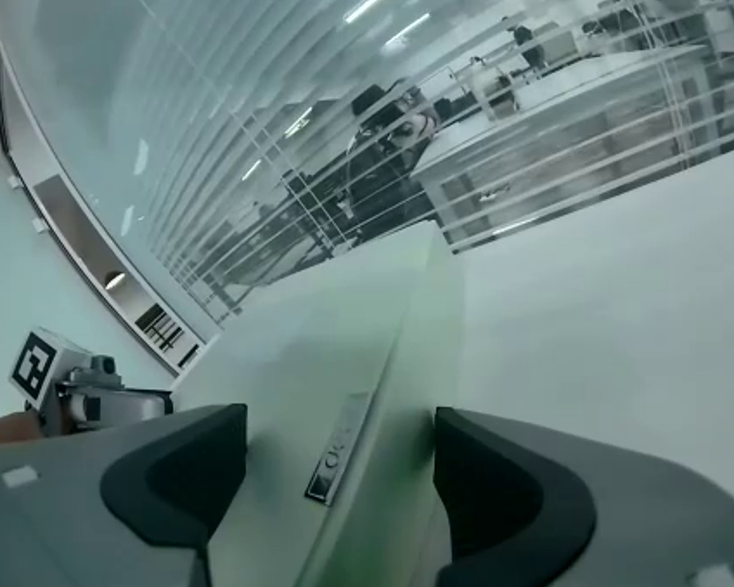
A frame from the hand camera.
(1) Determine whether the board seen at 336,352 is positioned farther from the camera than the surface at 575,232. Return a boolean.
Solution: False
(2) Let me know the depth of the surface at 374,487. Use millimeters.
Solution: 69mm.
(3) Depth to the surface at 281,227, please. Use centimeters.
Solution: 31.6cm.
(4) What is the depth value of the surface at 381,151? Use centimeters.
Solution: 22.0cm.
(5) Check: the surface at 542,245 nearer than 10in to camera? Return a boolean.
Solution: True
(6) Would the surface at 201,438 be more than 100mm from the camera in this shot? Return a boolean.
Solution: False
